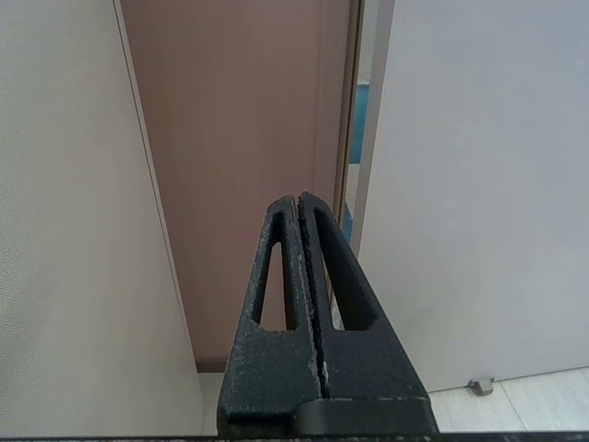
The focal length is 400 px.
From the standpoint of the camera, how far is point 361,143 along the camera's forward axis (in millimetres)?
562

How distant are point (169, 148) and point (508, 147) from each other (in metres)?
0.485

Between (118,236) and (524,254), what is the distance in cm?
61.9

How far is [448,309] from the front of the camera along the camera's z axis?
73.5 cm

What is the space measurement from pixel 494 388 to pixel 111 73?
92.1 cm

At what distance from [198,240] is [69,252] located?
1.456ft

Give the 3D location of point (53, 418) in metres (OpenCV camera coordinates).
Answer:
(-0.169, 0.138, 0.267)

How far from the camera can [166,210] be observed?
27.41 inches

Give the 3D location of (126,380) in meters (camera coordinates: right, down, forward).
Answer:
(-0.178, 0.169, 0.412)

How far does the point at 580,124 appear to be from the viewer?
54.8 cm

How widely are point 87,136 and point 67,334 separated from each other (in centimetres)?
16.9

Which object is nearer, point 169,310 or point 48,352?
point 48,352

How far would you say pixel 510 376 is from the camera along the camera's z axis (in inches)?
35.75

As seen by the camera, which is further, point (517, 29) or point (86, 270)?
point (517, 29)

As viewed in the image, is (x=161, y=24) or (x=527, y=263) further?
(x=527, y=263)

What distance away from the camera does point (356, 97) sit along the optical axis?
21.48 inches

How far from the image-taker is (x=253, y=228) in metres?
0.746

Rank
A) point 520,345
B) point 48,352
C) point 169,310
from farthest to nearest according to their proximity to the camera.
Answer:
point 520,345
point 169,310
point 48,352

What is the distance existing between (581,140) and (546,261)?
225 mm

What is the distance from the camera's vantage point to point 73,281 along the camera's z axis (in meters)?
0.305

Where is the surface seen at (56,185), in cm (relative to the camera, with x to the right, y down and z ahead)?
(-17.6, -2.7, 28.3)

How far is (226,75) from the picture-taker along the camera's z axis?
58.3 centimetres

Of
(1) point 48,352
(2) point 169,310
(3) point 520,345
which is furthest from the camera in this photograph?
(3) point 520,345
